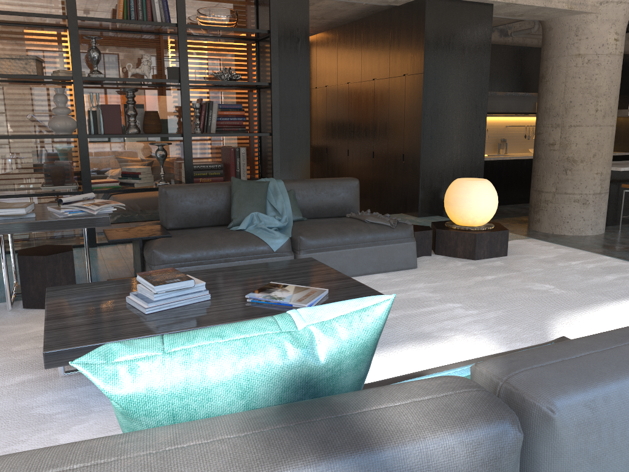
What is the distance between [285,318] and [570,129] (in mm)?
7774

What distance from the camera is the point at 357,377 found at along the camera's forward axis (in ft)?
3.21

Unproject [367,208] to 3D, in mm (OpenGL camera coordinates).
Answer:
(765, 393, -7840)

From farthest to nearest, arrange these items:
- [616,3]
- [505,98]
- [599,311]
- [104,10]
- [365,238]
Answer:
[505,98] > [616,3] > [104,10] > [365,238] > [599,311]

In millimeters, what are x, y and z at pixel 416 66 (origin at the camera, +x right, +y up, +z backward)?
(1220, 2019, -6499)

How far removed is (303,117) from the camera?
5802 mm

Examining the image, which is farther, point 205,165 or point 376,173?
point 376,173

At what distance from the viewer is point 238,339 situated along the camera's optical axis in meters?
0.92

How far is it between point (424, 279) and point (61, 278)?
248 cm

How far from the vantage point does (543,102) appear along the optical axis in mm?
7917

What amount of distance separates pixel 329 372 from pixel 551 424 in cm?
38

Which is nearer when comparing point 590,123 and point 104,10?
point 104,10

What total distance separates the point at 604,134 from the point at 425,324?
19.6 feet

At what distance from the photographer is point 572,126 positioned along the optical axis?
7.63m

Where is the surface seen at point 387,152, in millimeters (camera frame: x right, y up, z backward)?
(974, 1113, -7229)

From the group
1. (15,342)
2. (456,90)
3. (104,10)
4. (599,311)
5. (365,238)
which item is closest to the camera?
(15,342)

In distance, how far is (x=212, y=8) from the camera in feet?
17.8

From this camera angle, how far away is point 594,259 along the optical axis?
4.62 metres

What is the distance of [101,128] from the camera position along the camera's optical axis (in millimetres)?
5354

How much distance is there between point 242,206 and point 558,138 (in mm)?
5600

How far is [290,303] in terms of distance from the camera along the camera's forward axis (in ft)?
8.11

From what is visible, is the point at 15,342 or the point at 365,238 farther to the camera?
the point at 365,238

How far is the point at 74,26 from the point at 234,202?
7.48 ft
